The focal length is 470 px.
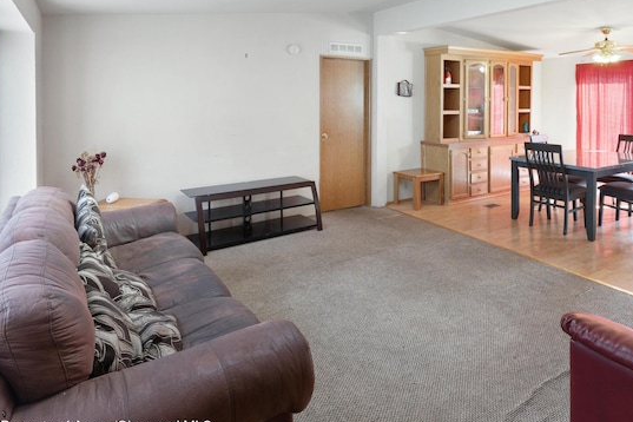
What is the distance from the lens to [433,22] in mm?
4765

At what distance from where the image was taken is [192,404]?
1.30 meters

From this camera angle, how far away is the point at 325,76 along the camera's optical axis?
5.55 meters

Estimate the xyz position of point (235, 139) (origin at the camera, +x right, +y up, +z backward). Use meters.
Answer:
(-0.86, 0.75, -5.01)

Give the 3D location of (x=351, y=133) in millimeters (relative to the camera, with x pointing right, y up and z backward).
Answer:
(444, 967, -5894)

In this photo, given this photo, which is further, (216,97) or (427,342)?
(216,97)

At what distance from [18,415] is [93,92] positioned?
3711 mm

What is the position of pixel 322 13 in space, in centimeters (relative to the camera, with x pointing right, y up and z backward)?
(7, 224, -530)

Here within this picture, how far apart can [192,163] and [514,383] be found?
3.63 m

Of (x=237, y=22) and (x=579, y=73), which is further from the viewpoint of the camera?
(x=579, y=73)

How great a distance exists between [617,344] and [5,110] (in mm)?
3746

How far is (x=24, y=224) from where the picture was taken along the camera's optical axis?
76.5 inches

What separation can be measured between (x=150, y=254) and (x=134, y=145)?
80.0 inches

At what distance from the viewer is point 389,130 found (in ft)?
20.0

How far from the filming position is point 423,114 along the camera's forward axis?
6.39 metres

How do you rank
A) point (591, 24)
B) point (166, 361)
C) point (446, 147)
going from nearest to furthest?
point (166, 361) < point (591, 24) < point (446, 147)

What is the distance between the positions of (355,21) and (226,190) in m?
2.65

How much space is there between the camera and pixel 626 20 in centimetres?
472

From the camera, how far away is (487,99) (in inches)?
250

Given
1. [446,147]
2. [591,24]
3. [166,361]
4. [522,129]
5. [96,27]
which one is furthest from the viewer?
[522,129]

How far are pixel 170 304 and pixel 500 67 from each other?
5.91 metres

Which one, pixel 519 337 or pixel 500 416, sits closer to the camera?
pixel 500 416

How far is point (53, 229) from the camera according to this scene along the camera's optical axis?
1949mm
